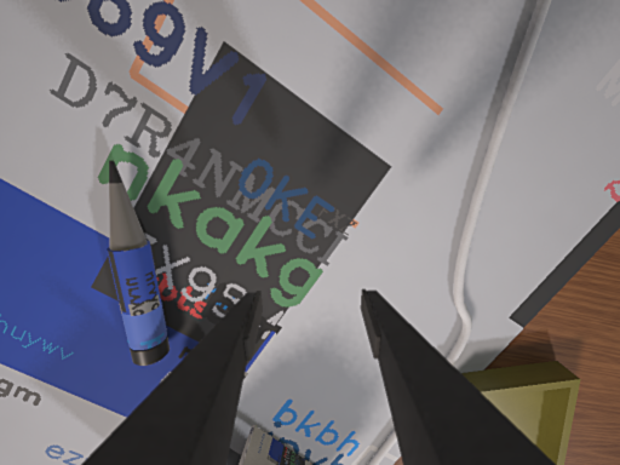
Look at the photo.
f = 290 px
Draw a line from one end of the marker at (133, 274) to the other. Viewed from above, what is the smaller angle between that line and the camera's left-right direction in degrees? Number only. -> 89
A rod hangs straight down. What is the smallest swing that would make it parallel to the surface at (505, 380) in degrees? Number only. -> 0
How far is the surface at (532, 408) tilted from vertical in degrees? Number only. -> 90
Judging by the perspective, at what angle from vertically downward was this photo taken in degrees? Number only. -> 16
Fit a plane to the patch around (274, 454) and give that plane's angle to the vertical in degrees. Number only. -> 19
